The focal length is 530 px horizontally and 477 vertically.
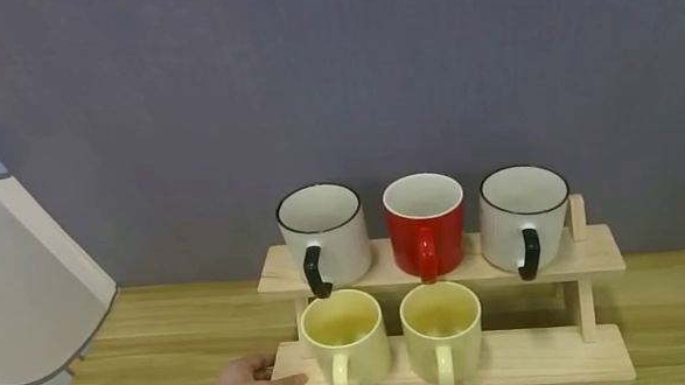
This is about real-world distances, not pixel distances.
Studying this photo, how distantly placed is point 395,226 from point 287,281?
0.143 meters

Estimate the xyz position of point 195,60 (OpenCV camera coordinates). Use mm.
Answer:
(-130, -129, 526)

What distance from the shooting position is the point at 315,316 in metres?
0.542

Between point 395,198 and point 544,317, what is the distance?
308mm

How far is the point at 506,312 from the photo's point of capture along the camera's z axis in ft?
2.167

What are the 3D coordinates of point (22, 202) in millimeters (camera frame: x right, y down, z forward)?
(-360, 17, 665)

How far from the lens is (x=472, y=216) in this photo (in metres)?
0.584

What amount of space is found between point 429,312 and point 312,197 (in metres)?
0.183

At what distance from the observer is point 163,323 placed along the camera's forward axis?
0.742 metres

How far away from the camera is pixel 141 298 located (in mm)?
787

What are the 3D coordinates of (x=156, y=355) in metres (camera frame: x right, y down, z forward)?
(-0.240, 0.234, 0.699)

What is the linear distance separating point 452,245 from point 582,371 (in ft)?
0.660

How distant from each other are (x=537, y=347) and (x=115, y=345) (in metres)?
0.541

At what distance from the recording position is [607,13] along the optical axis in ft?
1.510

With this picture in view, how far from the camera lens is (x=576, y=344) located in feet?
1.732

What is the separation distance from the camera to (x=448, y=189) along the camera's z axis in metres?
0.521

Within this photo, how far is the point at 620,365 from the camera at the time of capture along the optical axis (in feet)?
1.636
